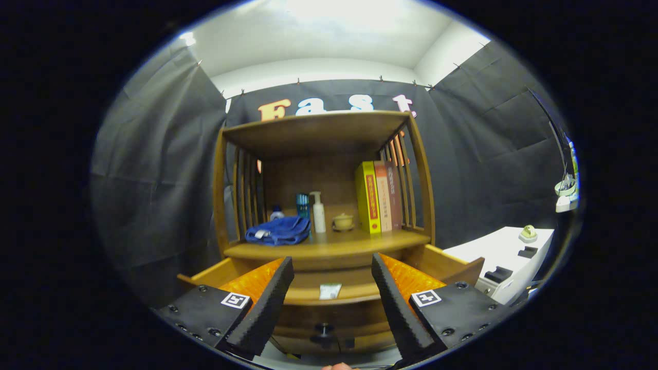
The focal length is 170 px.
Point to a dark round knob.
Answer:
(324, 329)

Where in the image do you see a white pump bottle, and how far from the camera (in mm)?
[318, 211], 675 mm

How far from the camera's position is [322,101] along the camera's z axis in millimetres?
1112

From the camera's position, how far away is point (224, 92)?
44.80 inches

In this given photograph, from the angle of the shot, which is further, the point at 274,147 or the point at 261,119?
the point at 261,119

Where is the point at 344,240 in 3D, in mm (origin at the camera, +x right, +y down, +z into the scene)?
(34, 172, 500)

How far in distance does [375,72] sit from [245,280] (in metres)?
1.870

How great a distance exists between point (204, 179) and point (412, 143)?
1166mm

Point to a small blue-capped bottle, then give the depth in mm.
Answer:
(277, 212), 683 mm

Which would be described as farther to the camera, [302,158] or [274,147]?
[302,158]

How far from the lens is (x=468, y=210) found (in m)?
1.000

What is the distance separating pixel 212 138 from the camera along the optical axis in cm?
94.7

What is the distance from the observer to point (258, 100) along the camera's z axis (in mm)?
1112

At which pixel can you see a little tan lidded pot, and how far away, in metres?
(343, 221), 0.645 metres

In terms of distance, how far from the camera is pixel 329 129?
50.1cm

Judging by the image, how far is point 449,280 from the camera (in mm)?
239

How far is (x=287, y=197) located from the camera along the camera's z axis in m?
0.738

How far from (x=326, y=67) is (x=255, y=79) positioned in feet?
2.382

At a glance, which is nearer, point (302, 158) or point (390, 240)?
point (390, 240)

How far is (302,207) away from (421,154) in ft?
1.590

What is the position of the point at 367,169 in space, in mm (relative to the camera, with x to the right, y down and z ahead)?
(119, -89, 581)
